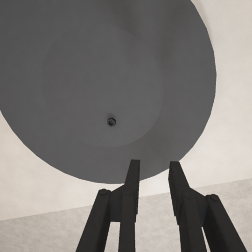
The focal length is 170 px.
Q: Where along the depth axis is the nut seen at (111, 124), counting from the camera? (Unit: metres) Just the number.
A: 0.212
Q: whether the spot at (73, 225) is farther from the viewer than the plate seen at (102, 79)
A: Yes.
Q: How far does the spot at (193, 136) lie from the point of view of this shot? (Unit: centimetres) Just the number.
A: 19.3
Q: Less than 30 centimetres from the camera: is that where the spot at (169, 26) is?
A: Yes.
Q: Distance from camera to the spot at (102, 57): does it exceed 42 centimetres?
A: No.
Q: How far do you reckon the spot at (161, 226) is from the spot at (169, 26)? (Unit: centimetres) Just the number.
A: 141.0
